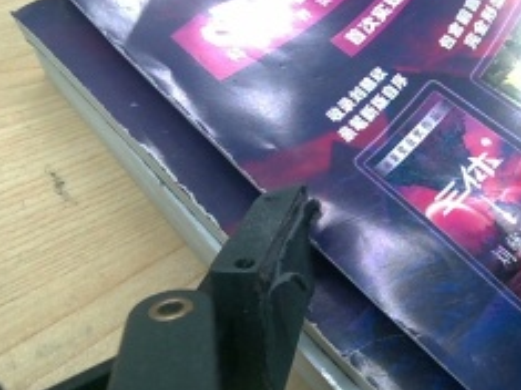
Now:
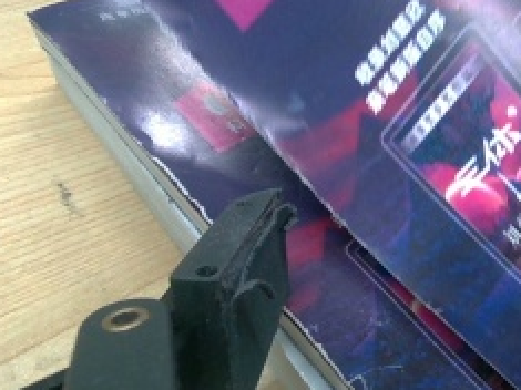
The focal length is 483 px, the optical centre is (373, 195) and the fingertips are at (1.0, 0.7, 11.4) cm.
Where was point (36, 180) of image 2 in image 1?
[28, 171]
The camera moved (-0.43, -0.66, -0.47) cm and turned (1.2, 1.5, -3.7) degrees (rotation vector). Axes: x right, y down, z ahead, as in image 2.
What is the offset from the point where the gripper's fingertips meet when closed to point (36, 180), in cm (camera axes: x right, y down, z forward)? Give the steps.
In image 1: (28, 171)
Lens distortion: small
Corrected for the turn = (28, 171) rotated by (-1.2, -1.5, 3.7) degrees = (11, 158)
Disparity in x = 11 − 36 = -25 px
Pixels from centre = 11 − 373 = -362 px
Depth = (focal length × move right − pixels from centre × move ahead) ÷ disparity = (483 × (-0.43) − (-362) × (-0.47)) ÷ (-25) = (-207.69 − 170.14) ÷ (-25) = -377.83 ÷ (-25) = 15.1 cm
Right of the camera = (x − centre x) × depth ÷ focal length = (36 − 373) × 15.1 ÷ 483 = -10.5 cm
Down from the camera = (y − centre y) × depth ÷ focal length = (180 − 195) × 15.1 ÷ 483 = -0.5 cm
Offset = (right, down, depth) − fingertips = (-10.5, -0.5, 15.1) − (1.0, 0.7, 11.4) = (-11.5, -1.2, 3.7) cm
Between the fingers? no
